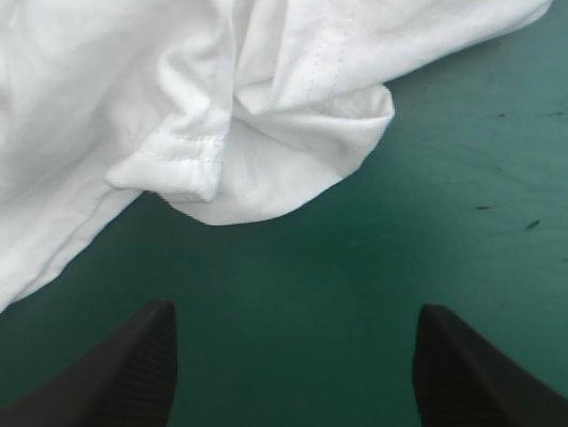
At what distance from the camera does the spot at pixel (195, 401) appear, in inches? The spot at pixel (195, 401) lies at roughly 8.8 in from the camera.
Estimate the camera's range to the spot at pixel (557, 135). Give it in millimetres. From the viewpoint of this photo, the spot at pixel (557, 135) is 193 mm away.
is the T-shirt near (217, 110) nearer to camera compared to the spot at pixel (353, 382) Yes.
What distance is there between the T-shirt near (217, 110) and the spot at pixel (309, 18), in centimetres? The real-world distance between the T-shirt near (217, 110) and the spot at pixel (309, 18) is approximately 3.9 cm.
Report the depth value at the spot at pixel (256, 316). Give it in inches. The spot at pixel (256, 316) is at a depth of 8.5 in.
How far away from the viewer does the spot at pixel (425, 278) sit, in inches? Seen from the camera, the spot at pixel (425, 278) lies at a depth of 8.1 in.
